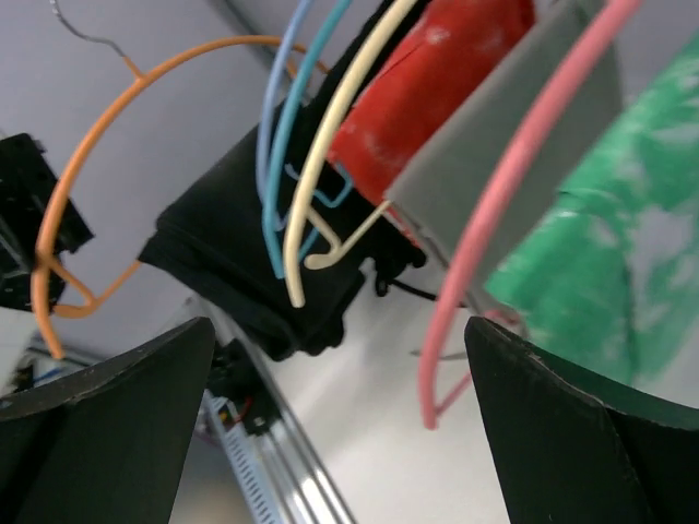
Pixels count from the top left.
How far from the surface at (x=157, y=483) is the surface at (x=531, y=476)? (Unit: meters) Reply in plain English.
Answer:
The segment joining the surface at (x=531, y=476) and the surface at (x=157, y=483) has a length of 0.091 m.
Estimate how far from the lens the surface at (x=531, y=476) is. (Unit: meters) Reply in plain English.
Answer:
The surface at (x=531, y=476) appears at a camera distance of 0.099 m.
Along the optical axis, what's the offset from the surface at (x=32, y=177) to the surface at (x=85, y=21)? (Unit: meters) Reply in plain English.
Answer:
Behind the surface at (x=32, y=177), at a greater camera distance, sits the surface at (x=85, y=21), by 0.266 m.
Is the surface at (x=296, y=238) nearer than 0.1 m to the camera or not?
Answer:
No
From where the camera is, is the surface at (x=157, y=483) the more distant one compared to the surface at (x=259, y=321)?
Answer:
No
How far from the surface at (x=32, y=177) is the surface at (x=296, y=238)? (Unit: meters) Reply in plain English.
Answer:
The surface at (x=32, y=177) lies at a distance from the surface at (x=296, y=238) of about 0.236 m.
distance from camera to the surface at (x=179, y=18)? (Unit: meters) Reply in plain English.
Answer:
From the lens, the surface at (x=179, y=18) is about 0.669 m away.
